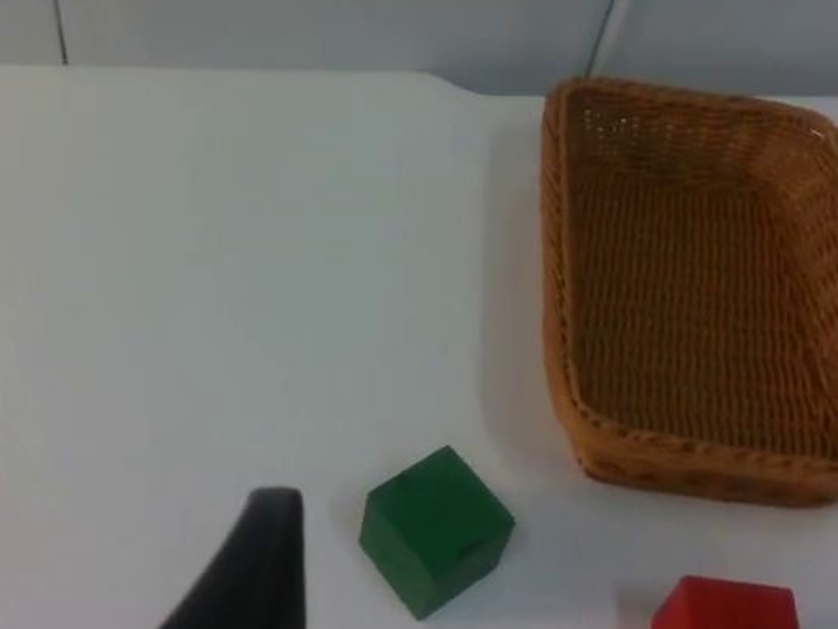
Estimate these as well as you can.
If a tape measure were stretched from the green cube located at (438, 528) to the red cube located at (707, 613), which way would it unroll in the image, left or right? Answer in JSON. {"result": "right"}
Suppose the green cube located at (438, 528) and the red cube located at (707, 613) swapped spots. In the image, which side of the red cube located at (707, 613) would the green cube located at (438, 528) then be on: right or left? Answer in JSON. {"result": "right"}
